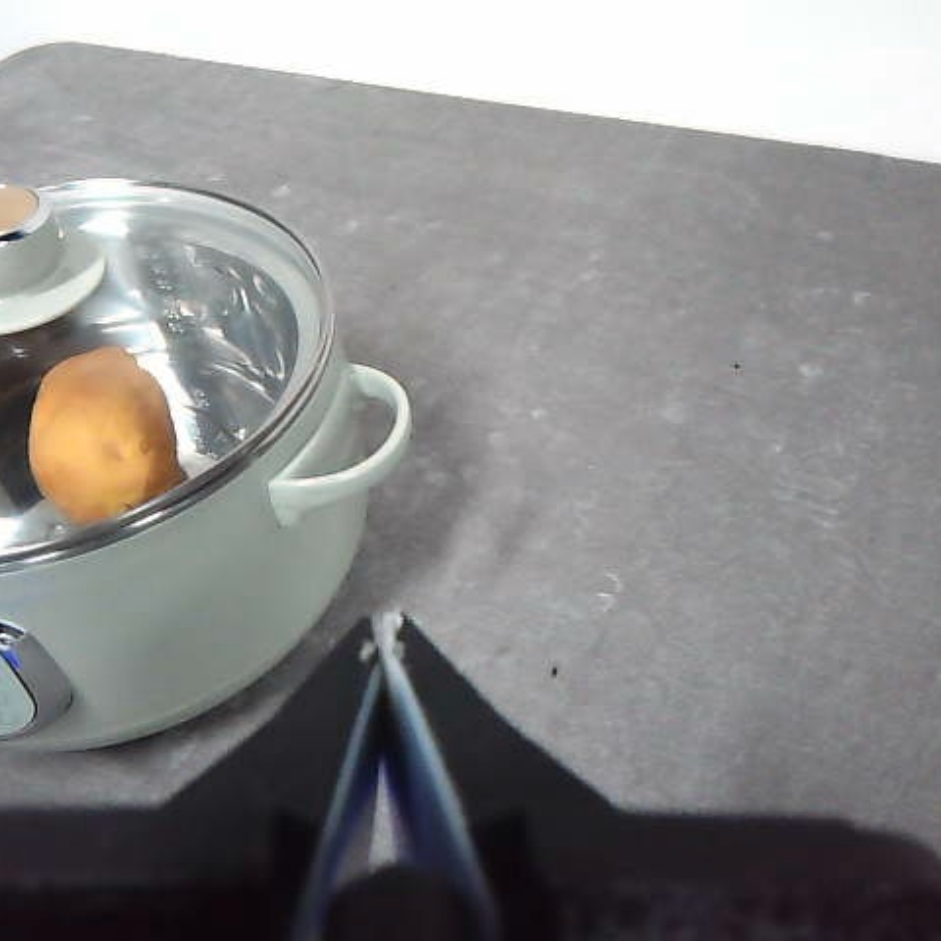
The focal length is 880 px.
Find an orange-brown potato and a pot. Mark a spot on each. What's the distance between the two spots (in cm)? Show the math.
Orange-brown potato: at (104, 434), depth ≈ 36.9 cm
Pot: at (136, 591), depth ≈ 30.3 cm
Gap in the image plane ≈ 6.5 cm
Depth gap = 36.9 - 30.3 = 6.6 cm
Total distance = √(gap in the image plane² + depth gap²) = √(6.5² + 6.6²) = 9.3 cm
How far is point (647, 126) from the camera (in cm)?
73.3
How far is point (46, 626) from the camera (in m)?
0.299
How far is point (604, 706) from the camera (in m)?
0.376
